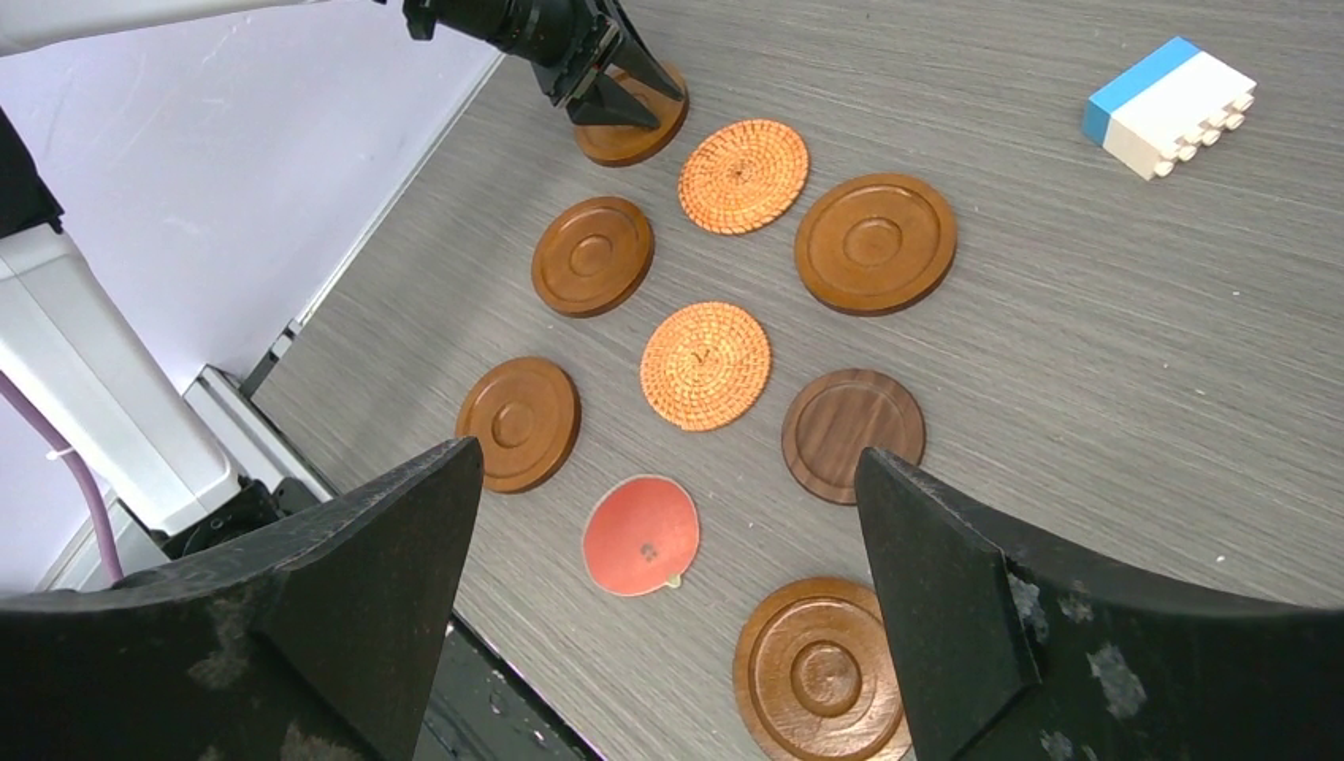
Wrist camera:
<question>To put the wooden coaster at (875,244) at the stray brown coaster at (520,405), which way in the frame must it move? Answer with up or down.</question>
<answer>Down</answer>
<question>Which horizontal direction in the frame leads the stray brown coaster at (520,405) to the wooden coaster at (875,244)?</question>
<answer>Right</answer>
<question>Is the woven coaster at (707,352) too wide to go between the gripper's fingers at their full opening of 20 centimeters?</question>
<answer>No</answer>
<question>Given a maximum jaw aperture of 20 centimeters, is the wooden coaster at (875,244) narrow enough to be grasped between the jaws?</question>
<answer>Yes</answer>
